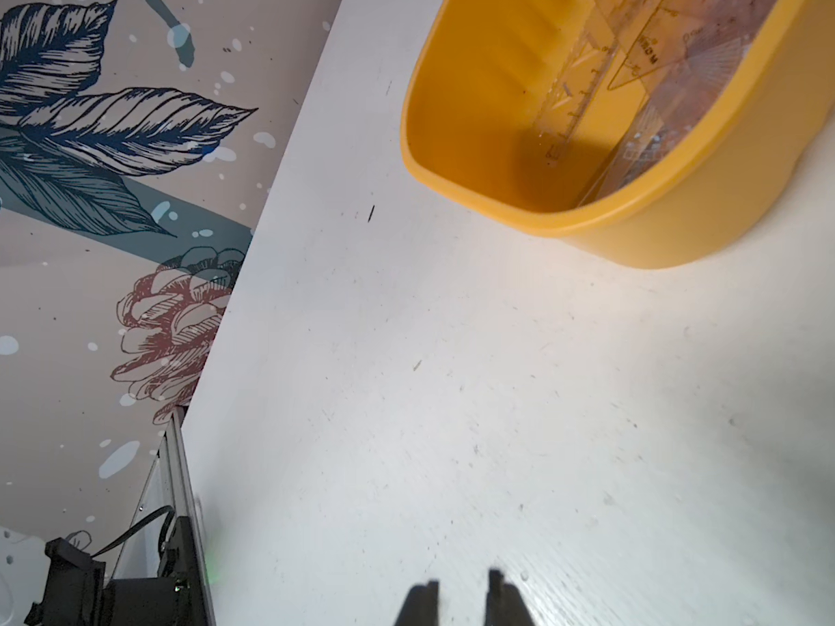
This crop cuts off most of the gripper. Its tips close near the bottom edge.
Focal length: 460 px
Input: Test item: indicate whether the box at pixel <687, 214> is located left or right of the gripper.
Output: Right
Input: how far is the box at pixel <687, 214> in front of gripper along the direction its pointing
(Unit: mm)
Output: 71 millimetres
